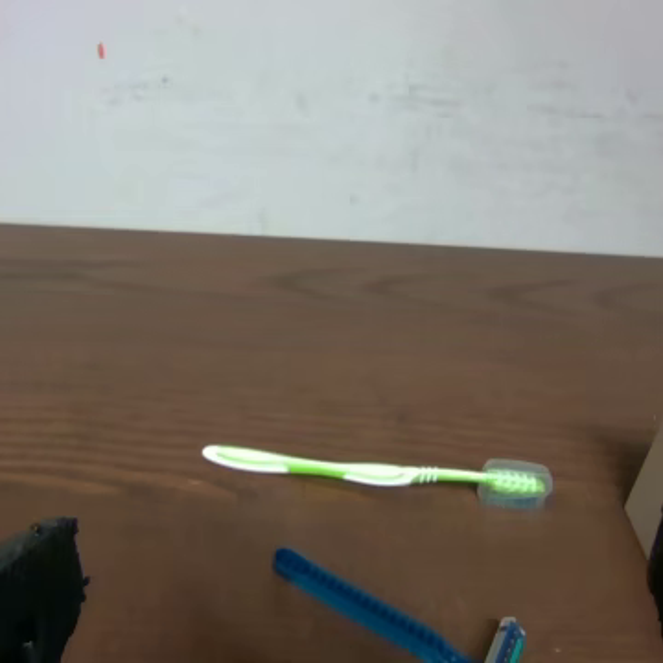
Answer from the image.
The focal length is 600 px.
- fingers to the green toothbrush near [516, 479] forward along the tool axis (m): 0.179
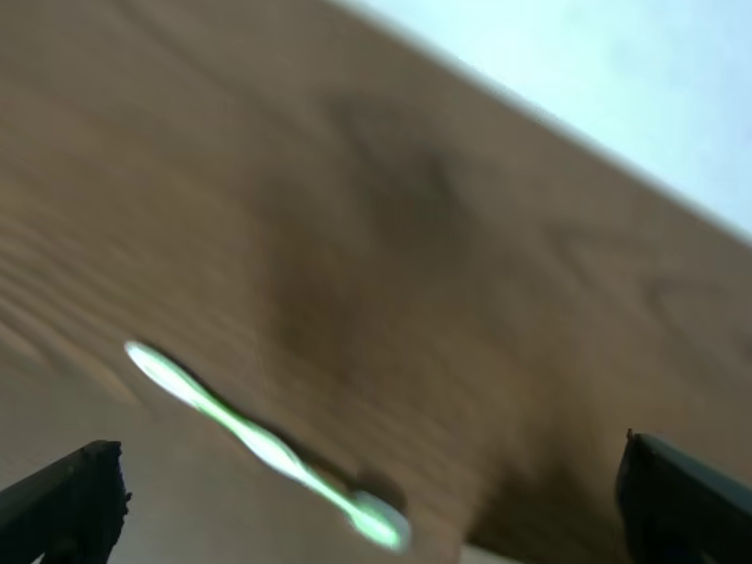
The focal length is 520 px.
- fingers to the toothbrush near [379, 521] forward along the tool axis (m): 0.129
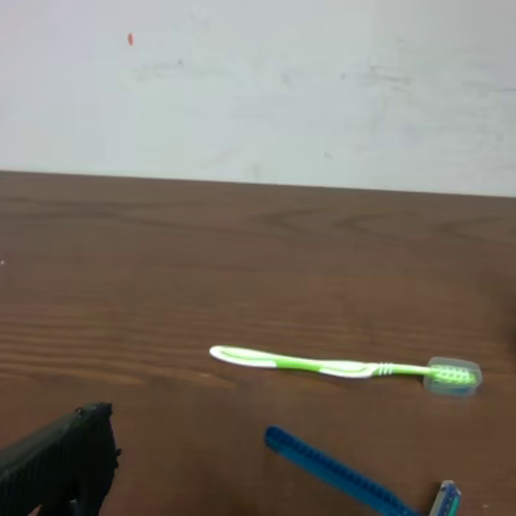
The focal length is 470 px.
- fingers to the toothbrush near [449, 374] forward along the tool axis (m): 0.177
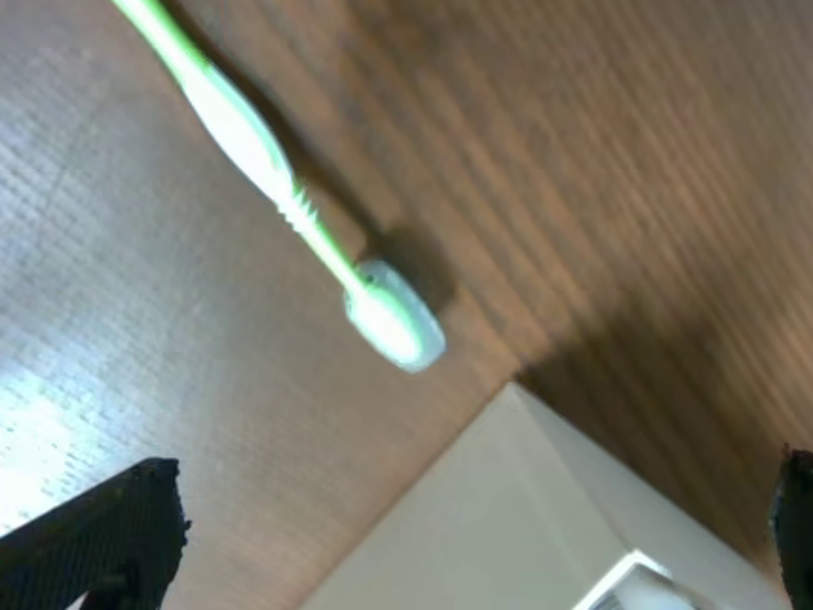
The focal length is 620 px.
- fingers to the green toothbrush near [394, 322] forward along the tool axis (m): 0.097
